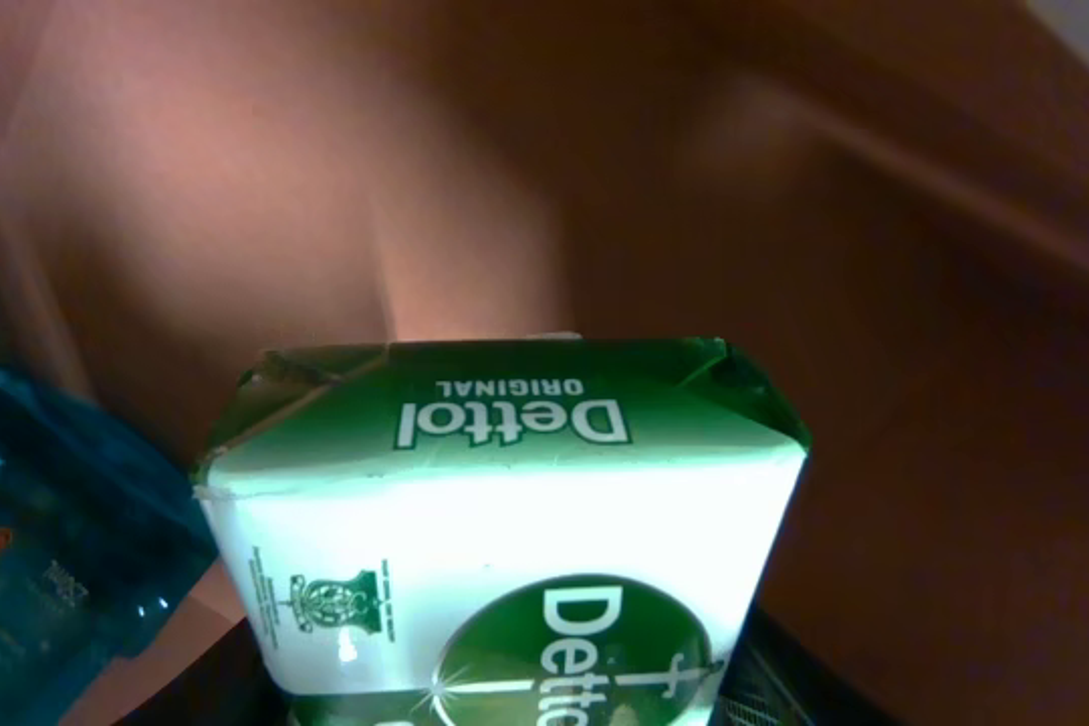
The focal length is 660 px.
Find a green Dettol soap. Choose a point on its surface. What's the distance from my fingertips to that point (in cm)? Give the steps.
Where the fingertips would meet: at (506, 596), depth ≈ 9.5 cm
Green Dettol soap: at (495, 505), depth ≈ 5.7 cm
Forward = object depth - fingertip depth = 5.7 - 9.5 = -3.8 cm
Right of the fingertips ≈ -0.1 cm
Down from the fingertips ≈ -2.2 cm
Distance = sqrt(forward^2 + right^2 + down^2) = sqrt((-3.8)^2 + (-0.1)^2 + (-2.2)^2) = 4.4 cm
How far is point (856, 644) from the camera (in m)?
0.163
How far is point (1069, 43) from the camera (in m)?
0.114
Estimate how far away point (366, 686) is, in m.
0.067
